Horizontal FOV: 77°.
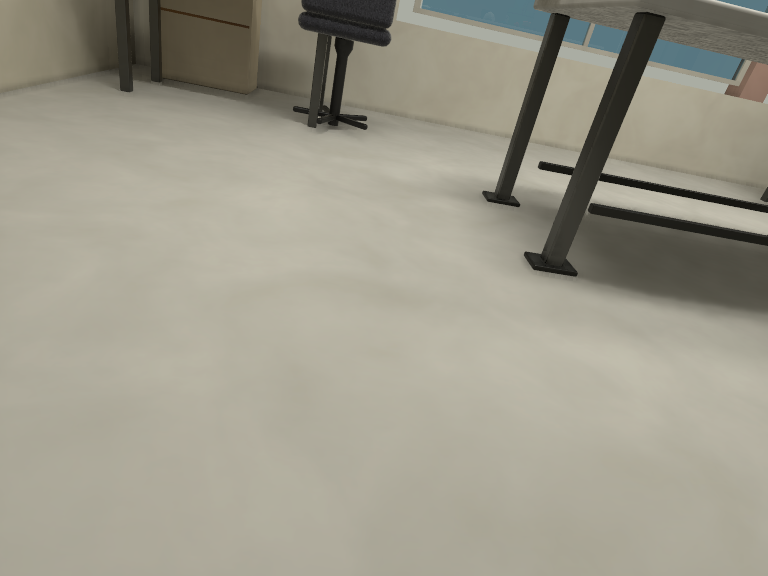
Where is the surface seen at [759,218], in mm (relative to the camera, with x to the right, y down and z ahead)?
(2247, -416, 2891)

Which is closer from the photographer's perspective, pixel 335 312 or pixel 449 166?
pixel 335 312

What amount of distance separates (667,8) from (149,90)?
8.309ft

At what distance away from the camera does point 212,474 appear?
66.8 centimetres

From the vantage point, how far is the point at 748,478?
87.5 centimetres

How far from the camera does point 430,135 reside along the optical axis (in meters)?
3.142

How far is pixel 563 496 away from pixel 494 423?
0.163 meters

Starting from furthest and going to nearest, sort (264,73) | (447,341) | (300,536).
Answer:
(264,73), (447,341), (300,536)

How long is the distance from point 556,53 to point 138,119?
5.799 ft

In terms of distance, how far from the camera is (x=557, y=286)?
1449mm

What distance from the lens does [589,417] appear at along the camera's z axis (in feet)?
3.078

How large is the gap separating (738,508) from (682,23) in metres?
1.185

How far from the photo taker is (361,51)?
333.1cm

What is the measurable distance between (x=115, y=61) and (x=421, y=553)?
344.2 centimetres

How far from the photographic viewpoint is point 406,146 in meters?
2.717

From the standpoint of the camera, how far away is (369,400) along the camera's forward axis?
859 mm

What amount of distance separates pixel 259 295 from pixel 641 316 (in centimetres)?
106.0

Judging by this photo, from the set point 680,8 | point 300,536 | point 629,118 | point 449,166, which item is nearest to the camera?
point 300,536

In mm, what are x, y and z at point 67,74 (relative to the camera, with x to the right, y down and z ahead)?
(-1662, -1121, 2537)

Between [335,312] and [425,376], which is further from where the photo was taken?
[335,312]

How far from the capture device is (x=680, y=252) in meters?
1.988

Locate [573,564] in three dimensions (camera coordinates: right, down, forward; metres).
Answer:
(0.257, 0.376, 0.657)

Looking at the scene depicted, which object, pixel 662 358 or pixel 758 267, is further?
pixel 758 267
